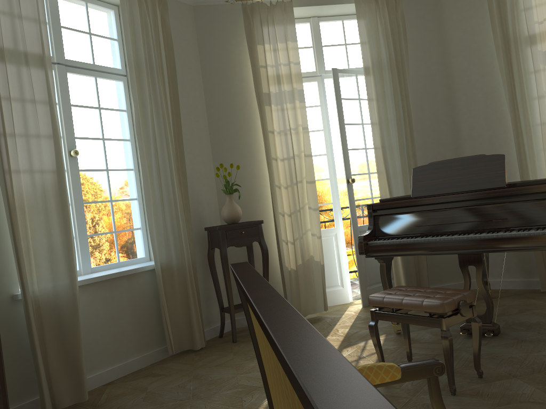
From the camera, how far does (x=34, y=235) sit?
3.33 metres

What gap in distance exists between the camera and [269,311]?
680 millimetres

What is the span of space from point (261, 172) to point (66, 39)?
2246mm

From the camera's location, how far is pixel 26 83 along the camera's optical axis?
338cm

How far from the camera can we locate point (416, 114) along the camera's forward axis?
5.41 metres

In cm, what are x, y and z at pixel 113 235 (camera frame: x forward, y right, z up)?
(437, -147, -28)

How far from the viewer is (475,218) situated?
11.6ft

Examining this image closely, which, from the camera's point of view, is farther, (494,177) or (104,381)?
(104,381)

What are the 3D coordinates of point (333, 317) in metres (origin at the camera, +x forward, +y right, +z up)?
(4.99, 0.64, -1.19)

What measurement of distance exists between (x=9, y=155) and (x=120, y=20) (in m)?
2.07

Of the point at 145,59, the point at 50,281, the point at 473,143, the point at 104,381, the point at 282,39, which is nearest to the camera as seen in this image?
the point at 50,281

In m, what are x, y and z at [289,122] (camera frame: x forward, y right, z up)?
(5.01, 0.17, 0.87)

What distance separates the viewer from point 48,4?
13.3 feet

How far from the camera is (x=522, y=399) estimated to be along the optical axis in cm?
262

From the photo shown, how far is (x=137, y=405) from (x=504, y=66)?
4679 millimetres

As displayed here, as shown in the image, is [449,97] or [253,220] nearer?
[253,220]

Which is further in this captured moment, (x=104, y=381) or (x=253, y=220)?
(x=253, y=220)

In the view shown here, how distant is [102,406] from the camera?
3.31 meters

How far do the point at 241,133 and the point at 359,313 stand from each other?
2.30 metres

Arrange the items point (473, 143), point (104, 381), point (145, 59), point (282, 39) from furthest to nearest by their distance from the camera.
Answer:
point (473, 143) → point (282, 39) → point (145, 59) → point (104, 381)

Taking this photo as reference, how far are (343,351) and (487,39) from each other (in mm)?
3749

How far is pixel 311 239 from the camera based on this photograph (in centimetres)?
514

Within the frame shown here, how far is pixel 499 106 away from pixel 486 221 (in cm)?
225
